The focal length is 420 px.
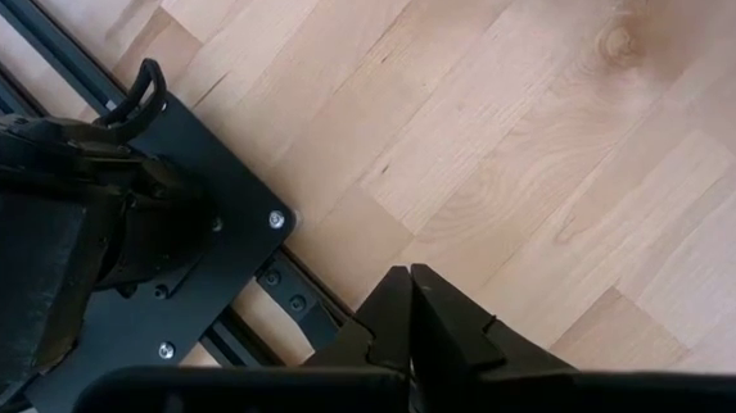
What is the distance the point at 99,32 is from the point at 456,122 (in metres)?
0.260

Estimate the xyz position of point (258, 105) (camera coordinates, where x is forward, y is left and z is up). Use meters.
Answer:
(0.264, 0.070, 0.064)

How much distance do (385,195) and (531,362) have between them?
0.626 feet

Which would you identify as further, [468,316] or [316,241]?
[316,241]

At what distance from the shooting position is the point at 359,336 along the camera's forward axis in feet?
0.215

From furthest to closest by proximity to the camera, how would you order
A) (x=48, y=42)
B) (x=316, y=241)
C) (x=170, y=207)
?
(x=48, y=42), (x=316, y=241), (x=170, y=207)

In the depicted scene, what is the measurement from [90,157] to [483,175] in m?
0.186

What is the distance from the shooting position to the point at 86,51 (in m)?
0.293

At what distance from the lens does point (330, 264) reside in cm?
25.1

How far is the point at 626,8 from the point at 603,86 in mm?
43

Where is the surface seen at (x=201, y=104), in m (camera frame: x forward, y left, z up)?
(0.273, 0.111, 0.068)

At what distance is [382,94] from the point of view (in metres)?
0.248

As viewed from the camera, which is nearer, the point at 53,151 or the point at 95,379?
the point at 53,151

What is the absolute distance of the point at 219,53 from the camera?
0.271 metres

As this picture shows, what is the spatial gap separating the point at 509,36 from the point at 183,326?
0.251 m

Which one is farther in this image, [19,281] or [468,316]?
[19,281]

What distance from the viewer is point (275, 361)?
25.1cm

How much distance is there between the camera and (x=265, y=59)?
26.4 cm

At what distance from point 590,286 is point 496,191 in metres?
0.070

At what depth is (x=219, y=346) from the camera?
243 millimetres

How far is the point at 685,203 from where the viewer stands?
0.701 feet

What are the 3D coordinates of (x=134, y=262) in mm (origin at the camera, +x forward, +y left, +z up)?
(187, 107, -26)

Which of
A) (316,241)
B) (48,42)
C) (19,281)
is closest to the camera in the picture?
(19,281)
